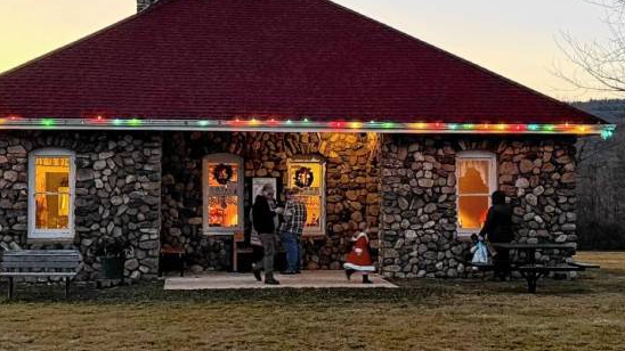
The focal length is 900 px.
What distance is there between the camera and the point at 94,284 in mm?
15667

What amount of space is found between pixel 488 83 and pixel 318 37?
3.67 m

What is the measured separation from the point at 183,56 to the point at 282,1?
10.5ft

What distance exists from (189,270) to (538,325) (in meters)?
8.26

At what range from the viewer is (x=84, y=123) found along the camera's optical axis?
15.3 meters

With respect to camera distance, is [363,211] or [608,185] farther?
[608,185]

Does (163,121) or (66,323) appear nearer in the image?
(66,323)

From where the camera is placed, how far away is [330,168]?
18.2m

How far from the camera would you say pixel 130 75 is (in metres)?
16.8

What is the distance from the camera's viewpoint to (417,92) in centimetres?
1715

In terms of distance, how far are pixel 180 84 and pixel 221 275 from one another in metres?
3.66

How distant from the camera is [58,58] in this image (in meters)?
17.1

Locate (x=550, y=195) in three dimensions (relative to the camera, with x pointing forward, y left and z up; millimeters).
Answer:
(16750, -4411, -369)

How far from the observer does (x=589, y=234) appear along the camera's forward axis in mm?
38265

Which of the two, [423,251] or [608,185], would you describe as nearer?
[423,251]

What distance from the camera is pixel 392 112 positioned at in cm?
1644

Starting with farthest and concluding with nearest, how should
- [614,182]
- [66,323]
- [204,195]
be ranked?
[614,182]
[204,195]
[66,323]

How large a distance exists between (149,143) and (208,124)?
3.88 feet

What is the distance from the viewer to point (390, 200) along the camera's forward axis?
16.5 m

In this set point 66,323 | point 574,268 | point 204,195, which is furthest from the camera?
point 204,195

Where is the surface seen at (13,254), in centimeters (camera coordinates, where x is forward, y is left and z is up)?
(1415, 473, -125)

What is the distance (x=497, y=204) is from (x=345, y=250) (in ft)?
11.6

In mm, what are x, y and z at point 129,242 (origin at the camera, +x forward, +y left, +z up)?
(15874, 3239, -1180)
